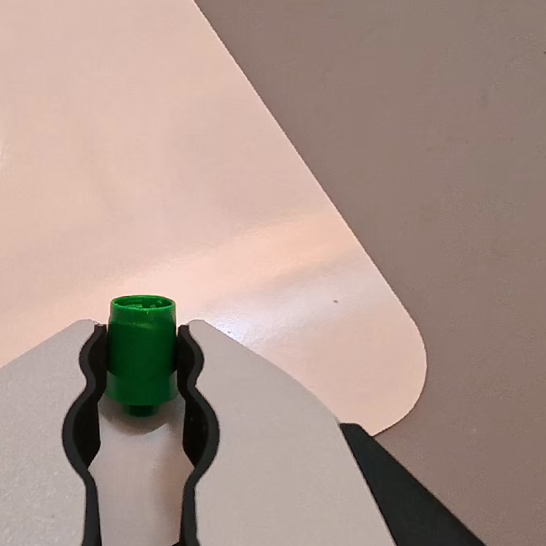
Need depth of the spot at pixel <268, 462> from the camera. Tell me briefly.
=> Approximately 8.6 centimetres.
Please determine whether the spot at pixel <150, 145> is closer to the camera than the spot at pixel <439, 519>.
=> No.
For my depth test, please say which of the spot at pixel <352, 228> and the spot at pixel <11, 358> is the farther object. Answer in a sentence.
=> The spot at pixel <352, 228>, it's more distant.
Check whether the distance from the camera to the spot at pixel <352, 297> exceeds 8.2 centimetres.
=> Yes.
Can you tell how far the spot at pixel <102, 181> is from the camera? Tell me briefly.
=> 16.6 centimetres.
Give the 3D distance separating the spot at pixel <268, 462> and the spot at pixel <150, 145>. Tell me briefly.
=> ~11.7 centimetres
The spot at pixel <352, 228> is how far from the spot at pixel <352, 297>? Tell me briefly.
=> Approximately 2.2 centimetres.
